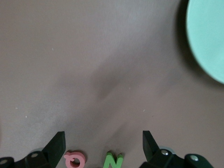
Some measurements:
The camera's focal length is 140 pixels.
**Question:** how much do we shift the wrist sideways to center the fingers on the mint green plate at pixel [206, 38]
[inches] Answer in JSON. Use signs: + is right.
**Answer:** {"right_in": 6.1}

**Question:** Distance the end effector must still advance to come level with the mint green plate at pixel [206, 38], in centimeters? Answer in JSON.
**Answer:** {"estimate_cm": 5.6}

